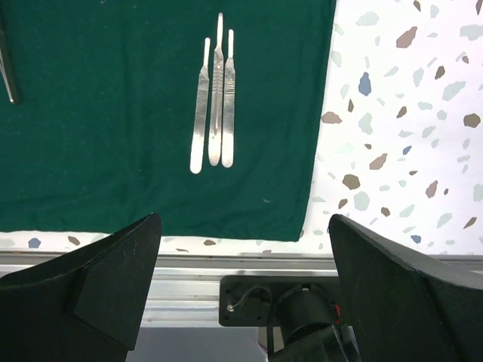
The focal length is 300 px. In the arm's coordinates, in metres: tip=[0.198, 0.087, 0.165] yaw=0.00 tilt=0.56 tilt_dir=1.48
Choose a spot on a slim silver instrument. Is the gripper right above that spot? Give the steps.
Slim silver instrument: pixel (204, 79)
Going straight down, the gripper lands at: (237, 155)
Error right in the picture ≈ -0.030 m
Error up in the picture ≈ 0.072 m
Picture right, in the arm's axes = (cos(yaw), sin(yaw)) = (cos(0.00), sin(0.00)) = (1.000, 0.000)
Picture up, in the arm's axes = (-sin(yaw), cos(yaw)) = (0.000, 1.000)
Move = error right · picture right + error up · picture up = -0.030 · (1.000, 0.000) + 0.072 · (0.000, 1.000) = (-0.030, 0.072) m
New position = tip + move = (0.198, 0.087) + (-0.030, 0.072) = (0.168, 0.159) m
Length of the move = √((-0.030)² + 0.072²) = 0.078 m
Lined up (within 0.02 m)? 0.078 ≥ 0.02, so no
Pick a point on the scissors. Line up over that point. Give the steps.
Scissors: pixel (13, 98)
Going straight down, the gripper lands at: (237, 155)
Error right in the picture ≈ -0.198 m
Error up in the picture ≈ 0.057 m
Picture right, in the arm's axes = (cos(yaw), sin(yaw)) = (cos(0.00), sin(0.00)) = (1.000, 0.000)
Picture up, in the arm's axes = (-sin(yaw), cos(yaw)) = (0.000, 1.000)
Move = error right · picture right + error up · picture up = -0.198 · (1.000, 0.000) + 0.057 · (0.000, 1.000) = (-0.198, 0.057) m
New position = tip + move = (0.198, 0.087) + (-0.198, 0.057) = (0.000, 0.144) m
Length of the move = √((-0.198)² + 0.057²) = 0.206 m
Lined up to begin with (within 0.02 m)? 0.206 ≥ 0.02, so no
